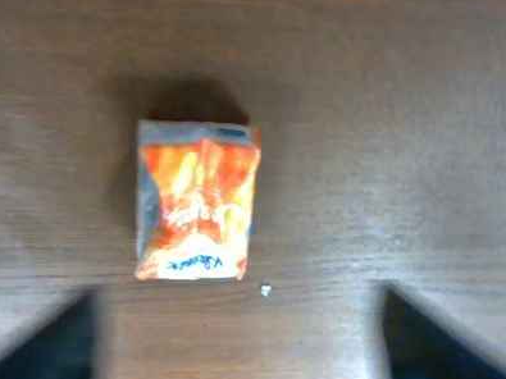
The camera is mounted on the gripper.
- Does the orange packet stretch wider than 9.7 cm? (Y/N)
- N
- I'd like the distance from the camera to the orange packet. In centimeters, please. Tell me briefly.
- Its depth is about 16.8 cm.
